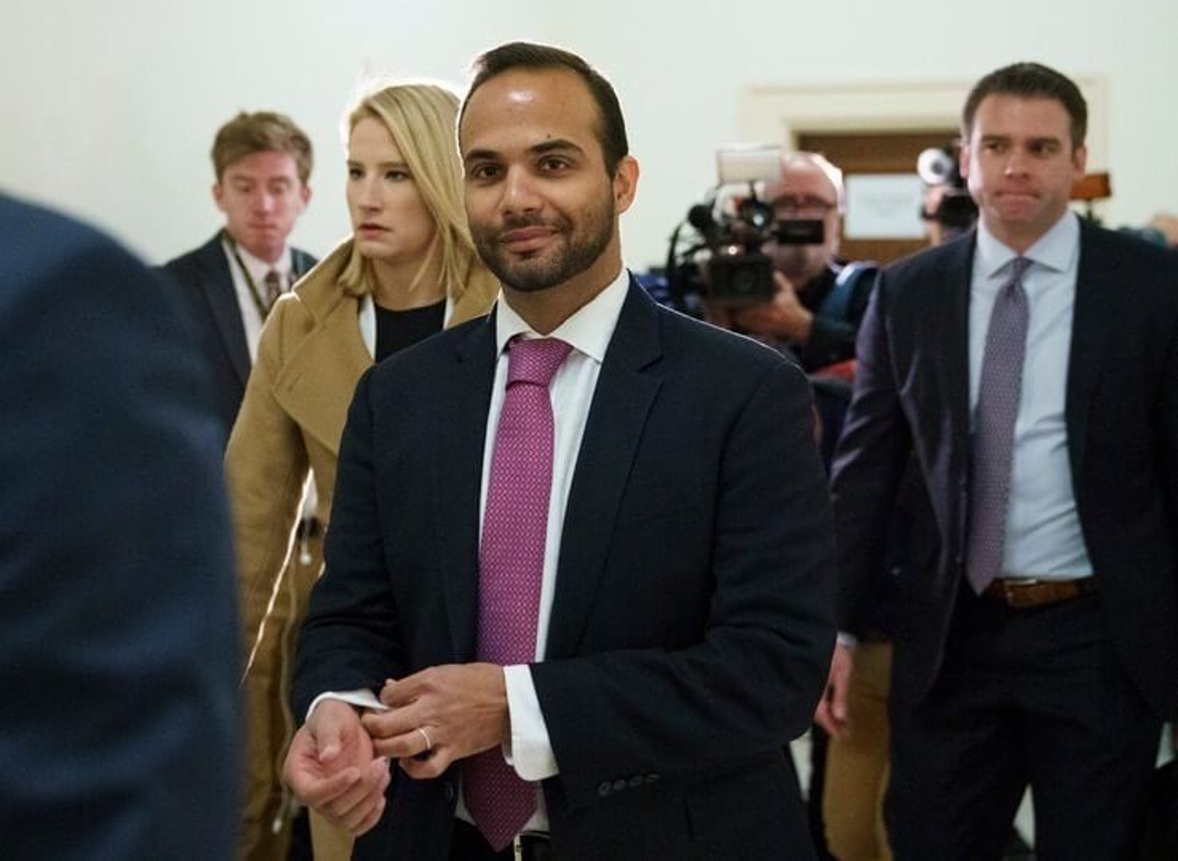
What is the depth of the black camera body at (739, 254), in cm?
336.5
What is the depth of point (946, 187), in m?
3.66
